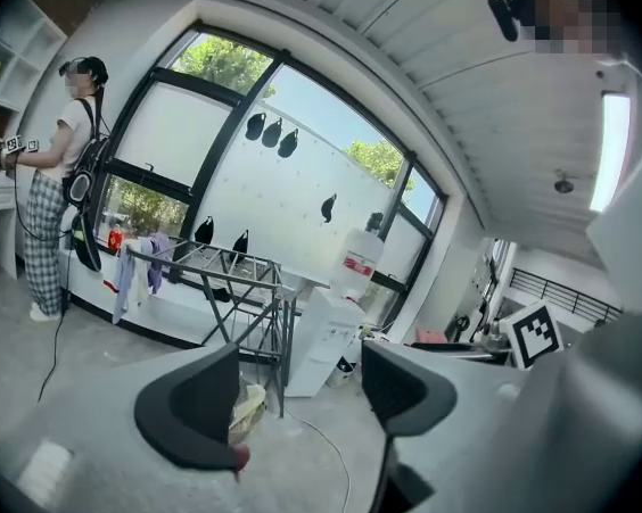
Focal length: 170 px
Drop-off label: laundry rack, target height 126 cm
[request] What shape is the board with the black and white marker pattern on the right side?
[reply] The board is roughly square.
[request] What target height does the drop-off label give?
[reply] The label gives a target height of 126 cm.
[request] Need depth of the spot near column 248, row 408 from the camera. No need to be exact.
[reply] 2 feet
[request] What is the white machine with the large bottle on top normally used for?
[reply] Dispensing drinking water
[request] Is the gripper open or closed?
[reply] It is open.
